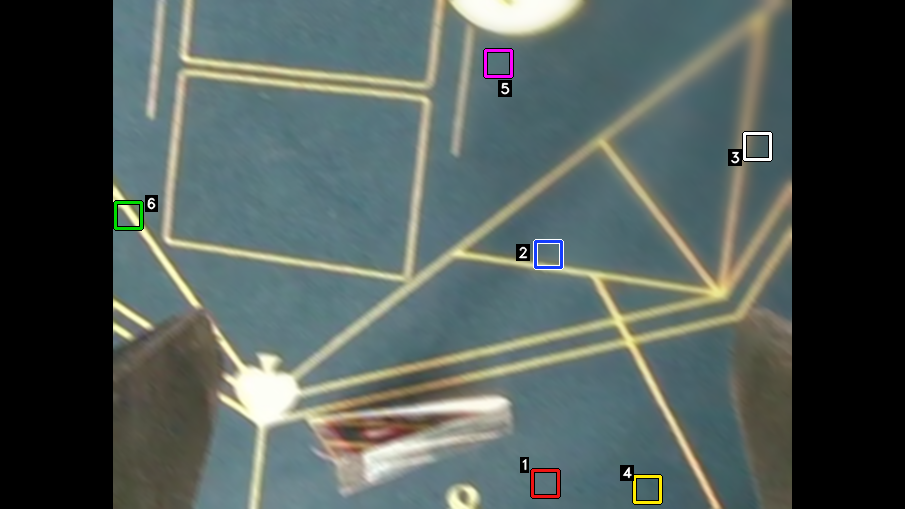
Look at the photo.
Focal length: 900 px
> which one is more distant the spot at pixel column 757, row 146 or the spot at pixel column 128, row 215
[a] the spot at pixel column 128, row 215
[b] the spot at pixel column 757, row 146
a
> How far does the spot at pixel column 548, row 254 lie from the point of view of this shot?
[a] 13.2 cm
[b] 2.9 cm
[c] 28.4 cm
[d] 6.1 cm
c
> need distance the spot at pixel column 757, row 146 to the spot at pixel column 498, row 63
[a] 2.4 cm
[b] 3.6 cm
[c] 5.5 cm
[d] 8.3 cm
d
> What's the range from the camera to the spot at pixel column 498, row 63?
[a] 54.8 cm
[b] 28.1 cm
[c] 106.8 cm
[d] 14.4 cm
b
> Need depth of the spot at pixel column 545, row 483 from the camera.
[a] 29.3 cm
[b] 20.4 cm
a
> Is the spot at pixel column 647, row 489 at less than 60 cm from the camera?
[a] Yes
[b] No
a
